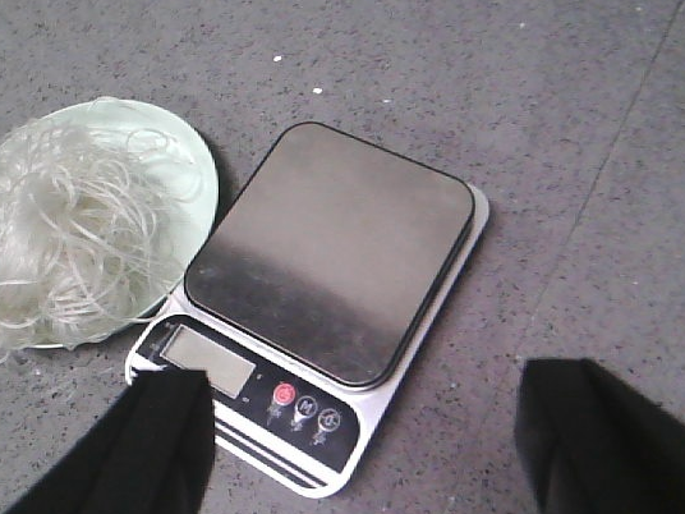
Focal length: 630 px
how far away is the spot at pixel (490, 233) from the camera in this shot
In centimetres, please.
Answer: 40.0 cm
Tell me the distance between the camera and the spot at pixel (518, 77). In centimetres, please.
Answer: 45.1 cm
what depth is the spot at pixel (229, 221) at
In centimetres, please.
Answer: 38.3 cm
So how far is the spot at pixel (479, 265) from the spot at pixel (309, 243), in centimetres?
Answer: 10.8 cm
